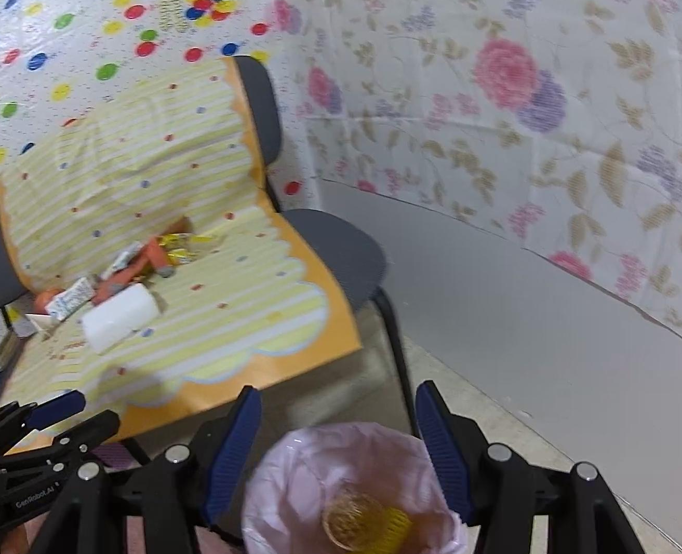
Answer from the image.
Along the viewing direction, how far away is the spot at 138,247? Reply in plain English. The z-distance from the camera to the spot at 138,247 is 44.8 centimeters.
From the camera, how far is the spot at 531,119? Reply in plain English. Measured from the camera, the spot at 531,119 is 35.3 centimeters away.
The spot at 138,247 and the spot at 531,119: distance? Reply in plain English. The distance of the spot at 138,247 from the spot at 531,119 is about 62.5 centimeters.
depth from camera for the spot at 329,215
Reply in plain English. The camera depth at the spot at 329,215 is 51.0 centimeters.
